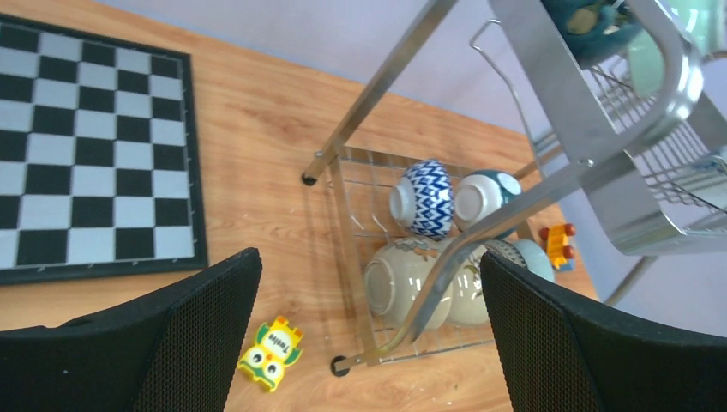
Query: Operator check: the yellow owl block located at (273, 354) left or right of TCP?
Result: left
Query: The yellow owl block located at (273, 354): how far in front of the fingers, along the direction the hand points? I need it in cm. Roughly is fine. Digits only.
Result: 5
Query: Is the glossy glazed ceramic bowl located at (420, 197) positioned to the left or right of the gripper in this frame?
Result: right
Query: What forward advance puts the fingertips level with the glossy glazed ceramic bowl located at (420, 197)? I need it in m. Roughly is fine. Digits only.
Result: 0.24
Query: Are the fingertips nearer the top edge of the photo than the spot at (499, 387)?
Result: yes
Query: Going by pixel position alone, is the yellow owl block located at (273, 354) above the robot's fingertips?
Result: no
